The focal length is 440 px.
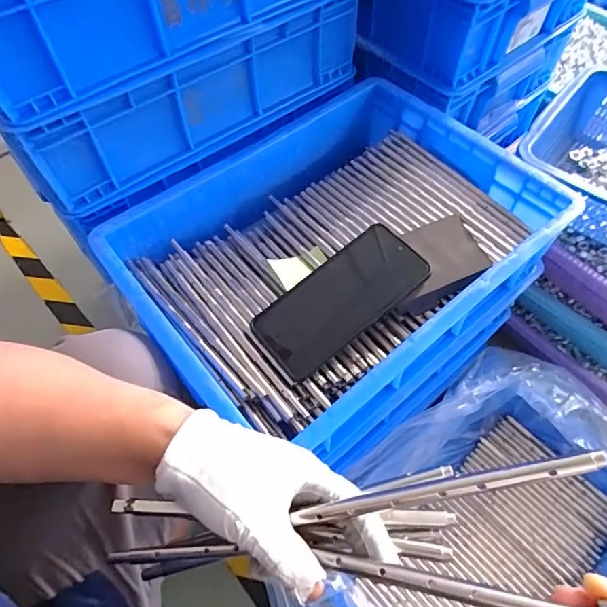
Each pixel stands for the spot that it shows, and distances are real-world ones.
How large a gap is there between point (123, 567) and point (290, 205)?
37.6 centimetres

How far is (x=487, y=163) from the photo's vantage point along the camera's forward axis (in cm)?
49.6

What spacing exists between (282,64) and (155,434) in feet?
1.392

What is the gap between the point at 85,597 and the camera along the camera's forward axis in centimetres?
33.4

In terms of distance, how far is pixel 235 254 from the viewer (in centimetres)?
47.3

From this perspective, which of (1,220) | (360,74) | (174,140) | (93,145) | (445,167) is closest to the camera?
(93,145)

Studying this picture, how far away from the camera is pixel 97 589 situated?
0.338m

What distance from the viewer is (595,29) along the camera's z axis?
868 millimetres

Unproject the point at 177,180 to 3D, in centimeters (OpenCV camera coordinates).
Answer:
(-13.7, -13.3, 48.3)

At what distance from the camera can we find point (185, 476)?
241mm

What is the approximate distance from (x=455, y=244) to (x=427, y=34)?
27.7 cm

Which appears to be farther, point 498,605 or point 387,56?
point 387,56

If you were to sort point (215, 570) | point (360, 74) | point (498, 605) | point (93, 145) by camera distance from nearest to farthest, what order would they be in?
point (498, 605) → point (93, 145) → point (360, 74) → point (215, 570)

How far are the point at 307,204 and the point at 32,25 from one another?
28.6 centimetres

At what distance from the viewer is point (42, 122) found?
37.2cm

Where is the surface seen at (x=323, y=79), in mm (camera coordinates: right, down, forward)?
(25, -275, 547)

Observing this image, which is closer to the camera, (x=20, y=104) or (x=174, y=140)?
(x=20, y=104)

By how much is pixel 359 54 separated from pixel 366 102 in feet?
0.262

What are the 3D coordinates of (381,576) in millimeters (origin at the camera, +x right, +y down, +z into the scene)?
(39, 135, 221)

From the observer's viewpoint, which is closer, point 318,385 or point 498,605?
point 498,605

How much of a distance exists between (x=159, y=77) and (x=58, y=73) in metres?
0.084

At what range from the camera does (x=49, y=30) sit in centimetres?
33.8

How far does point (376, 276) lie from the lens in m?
0.408
